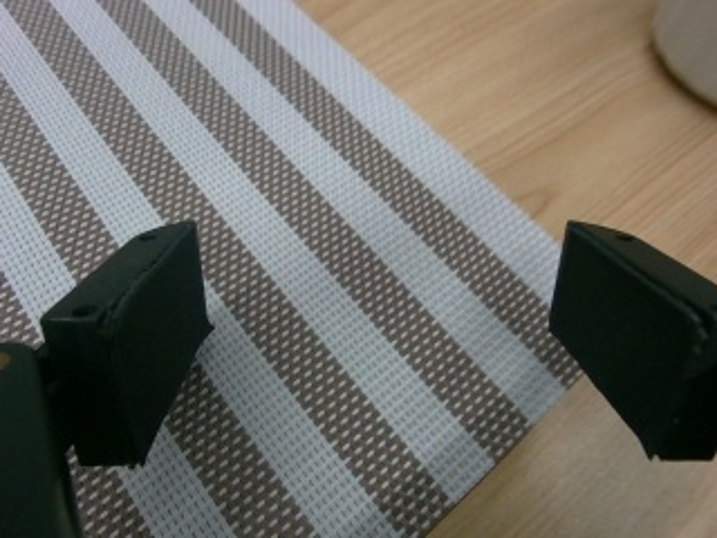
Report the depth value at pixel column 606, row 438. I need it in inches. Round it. 4 in, roughly.
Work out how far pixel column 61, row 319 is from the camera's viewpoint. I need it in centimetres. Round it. 6 cm.
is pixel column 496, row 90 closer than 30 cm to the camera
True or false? true
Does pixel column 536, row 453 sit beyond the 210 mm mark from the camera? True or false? false
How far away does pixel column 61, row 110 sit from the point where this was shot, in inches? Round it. About 5 in.
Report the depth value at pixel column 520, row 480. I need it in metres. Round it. Roughly 0.09 m.
